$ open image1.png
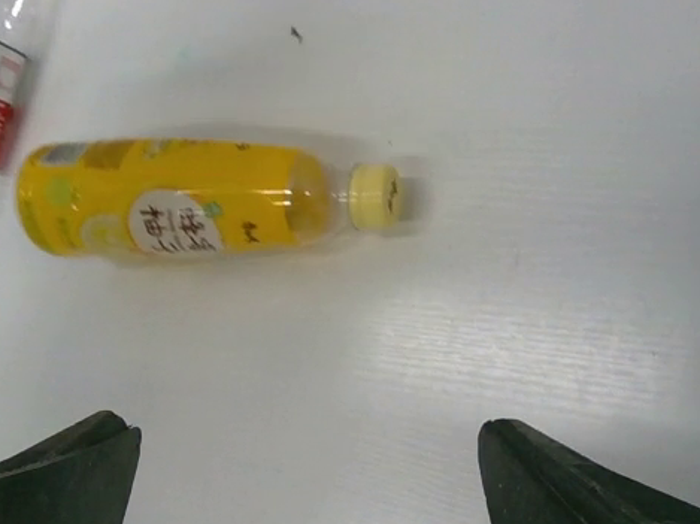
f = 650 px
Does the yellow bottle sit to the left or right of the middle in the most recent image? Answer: left
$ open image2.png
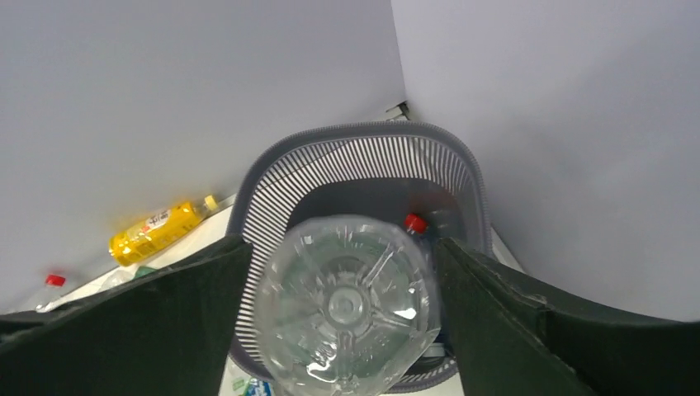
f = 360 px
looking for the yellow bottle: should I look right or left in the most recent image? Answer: left
